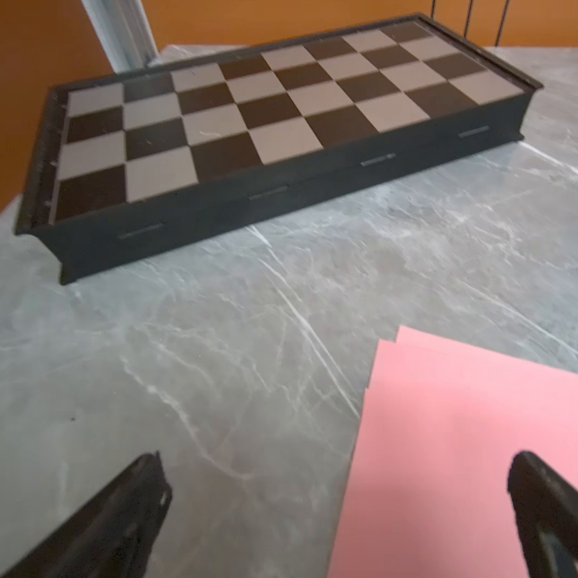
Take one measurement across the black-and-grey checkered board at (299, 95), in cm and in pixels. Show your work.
Physical span ≈ 28.3 cm
Opposite edges: (58, 157), (464, 53)
Span in the image = sqrt((464 - 58)^2 + (157 - 53)^2) = 419 px
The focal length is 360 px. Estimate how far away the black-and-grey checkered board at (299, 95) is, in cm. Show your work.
Depth = focal length * physical span / span in the image = 360 * 28.3 / 419 = 24.3 cm
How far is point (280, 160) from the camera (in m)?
0.200
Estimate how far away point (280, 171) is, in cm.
20.4
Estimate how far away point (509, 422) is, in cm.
14.6
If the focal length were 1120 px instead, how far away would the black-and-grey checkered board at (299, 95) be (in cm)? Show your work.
Depth = focal length * physical span / span in the image = 1120 * 28.3 / 419 = 75.6 cm
